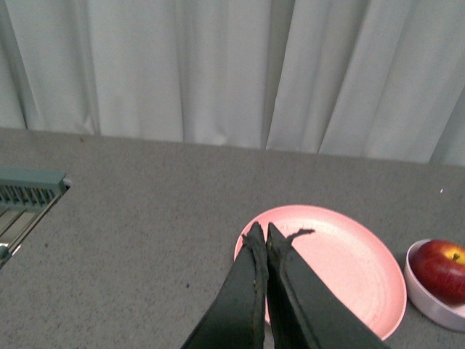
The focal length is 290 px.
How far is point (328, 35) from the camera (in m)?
0.55
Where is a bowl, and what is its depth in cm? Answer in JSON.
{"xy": [449, 316], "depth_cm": 34.5}
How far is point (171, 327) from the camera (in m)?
0.34
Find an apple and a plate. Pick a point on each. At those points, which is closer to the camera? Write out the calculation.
Apple: pixel (438, 262), depth ≈ 35.9 cm
Plate: pixel (349, 258), depth ≈ 43.2 cm
Comparison: 35.9 < 43.2
Closer: apple
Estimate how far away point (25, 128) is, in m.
0.73
